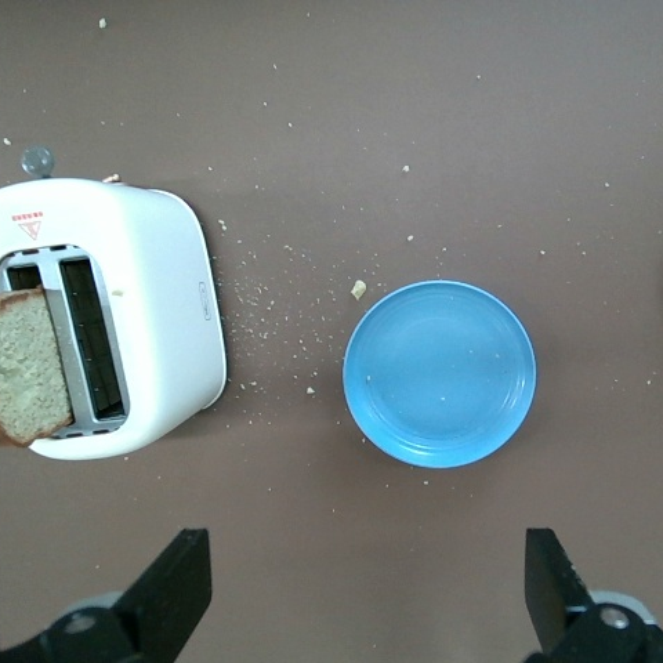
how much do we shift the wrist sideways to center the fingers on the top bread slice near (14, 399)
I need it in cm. That's 26.3 centimetres to the left.
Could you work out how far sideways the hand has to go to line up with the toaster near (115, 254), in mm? About 207 millimetres to the left, I think.
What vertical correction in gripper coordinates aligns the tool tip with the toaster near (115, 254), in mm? It's 103 millimetres up in the gripper's frame.
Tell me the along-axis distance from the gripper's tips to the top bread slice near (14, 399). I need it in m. 0.207 metres along the approach axis.
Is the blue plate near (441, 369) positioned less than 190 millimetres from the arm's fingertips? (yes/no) no
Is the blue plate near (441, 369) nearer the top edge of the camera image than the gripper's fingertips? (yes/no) Yes.
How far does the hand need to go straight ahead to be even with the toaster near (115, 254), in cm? About 24.6 centimetres.
